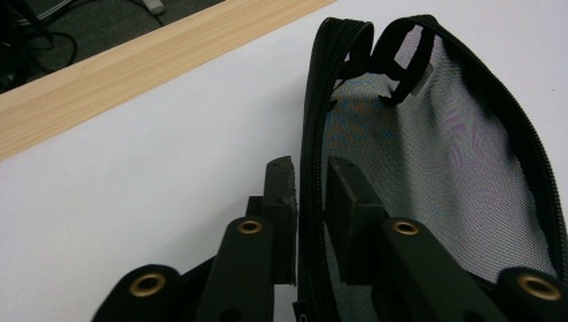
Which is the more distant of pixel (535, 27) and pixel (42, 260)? Pixel (535, 27)
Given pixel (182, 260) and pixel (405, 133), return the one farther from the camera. Pixel (405, 133)
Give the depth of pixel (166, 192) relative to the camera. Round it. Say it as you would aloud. Eighteen centimetres
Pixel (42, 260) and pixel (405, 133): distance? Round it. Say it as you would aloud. Twenty-three centimetres
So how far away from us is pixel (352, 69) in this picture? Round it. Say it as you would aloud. Seventeen centimetres
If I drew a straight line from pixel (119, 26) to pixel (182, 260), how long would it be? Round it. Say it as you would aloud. One hundred sixty-eight centimetres
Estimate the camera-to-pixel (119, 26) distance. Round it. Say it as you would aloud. One hundred forty-six centimetres
